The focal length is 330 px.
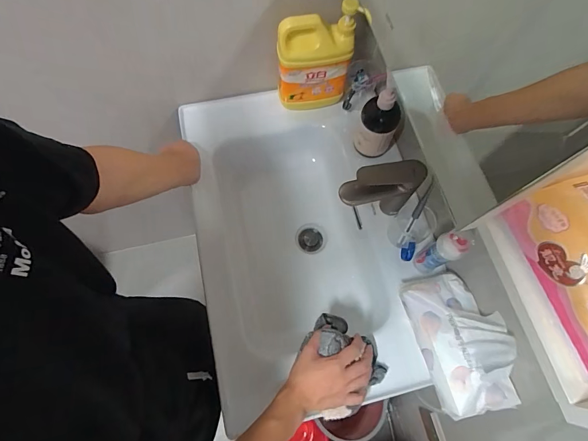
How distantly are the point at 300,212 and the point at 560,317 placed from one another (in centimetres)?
59.4

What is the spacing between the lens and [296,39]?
0.61 metres

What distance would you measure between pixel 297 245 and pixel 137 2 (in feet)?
1.94

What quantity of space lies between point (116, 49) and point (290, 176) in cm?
46.1

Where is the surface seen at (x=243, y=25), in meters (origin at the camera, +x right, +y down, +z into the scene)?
(-0.103, -0.400, 0.675)

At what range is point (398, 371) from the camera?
1.906 ft

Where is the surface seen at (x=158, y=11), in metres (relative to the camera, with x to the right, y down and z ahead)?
(-0.261, -0.403, 0.635)

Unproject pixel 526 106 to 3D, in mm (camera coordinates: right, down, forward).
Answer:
(452, -221, 642)

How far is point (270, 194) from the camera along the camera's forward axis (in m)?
0.82

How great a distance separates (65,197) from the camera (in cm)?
33.4

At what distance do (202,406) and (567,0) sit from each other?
139.1cm

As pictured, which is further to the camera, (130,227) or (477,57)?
(477,57)

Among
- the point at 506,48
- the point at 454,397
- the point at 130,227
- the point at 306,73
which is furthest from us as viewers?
the point at 506,48

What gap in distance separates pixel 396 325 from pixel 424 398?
64.7 cm

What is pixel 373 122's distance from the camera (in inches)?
25.79

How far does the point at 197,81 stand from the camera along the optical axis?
79.4 cm

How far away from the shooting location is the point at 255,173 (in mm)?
812

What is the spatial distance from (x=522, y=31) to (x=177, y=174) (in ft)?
3.70

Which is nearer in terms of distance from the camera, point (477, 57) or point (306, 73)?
point (306, 73)

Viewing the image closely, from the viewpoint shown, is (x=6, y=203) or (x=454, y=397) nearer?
(x=6, y=203)

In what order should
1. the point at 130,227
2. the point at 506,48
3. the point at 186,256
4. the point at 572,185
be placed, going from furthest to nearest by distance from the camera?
the point at 186,256, the point at 506,48, the point at 130,227, the point at 572,185

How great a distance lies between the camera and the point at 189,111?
0.79 meters

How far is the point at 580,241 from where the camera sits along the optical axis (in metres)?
0.25
